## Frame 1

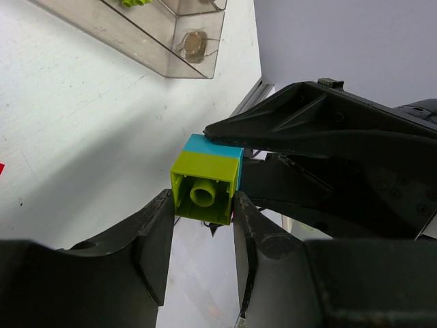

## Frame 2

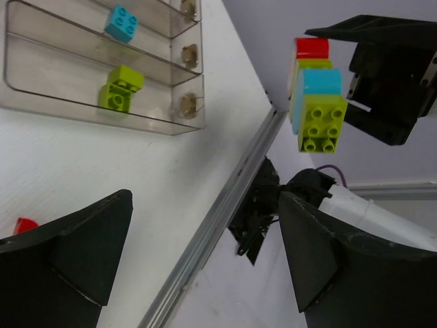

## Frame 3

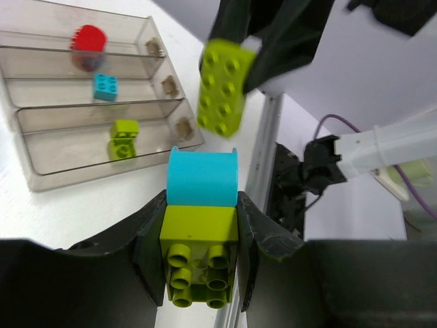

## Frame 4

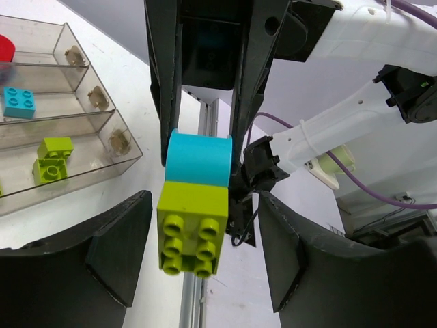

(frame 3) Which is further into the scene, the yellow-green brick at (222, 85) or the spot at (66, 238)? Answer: The spot at (66, 238) sits farther back.
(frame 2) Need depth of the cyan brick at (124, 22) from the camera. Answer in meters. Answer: That's 0.339 metres.
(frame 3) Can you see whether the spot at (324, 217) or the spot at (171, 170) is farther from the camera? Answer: The farther one is the spot at (324, 217).
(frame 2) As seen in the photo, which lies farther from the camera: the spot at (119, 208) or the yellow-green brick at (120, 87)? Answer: The yellow-green brick at (120, 87) is further away.
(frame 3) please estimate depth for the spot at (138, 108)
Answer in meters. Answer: Roughly 0.394 metres.
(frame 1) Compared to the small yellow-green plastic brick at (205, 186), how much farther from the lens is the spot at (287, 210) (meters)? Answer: My estimate is 0.035 metres.
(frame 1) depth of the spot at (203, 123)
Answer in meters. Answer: 0.430 metres or so.
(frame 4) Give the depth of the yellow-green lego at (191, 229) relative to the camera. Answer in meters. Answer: Roughly 0.121 metres.
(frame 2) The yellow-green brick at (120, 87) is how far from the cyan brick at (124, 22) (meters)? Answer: Looks like 0.089 metres.
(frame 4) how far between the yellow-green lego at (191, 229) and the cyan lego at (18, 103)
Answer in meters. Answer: Close to 0.344 metres.
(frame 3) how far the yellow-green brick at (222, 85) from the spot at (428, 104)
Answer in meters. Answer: The distance is about 0.725 metres.
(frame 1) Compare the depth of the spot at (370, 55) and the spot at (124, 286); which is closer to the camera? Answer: Looks like the spot at (124, 286).
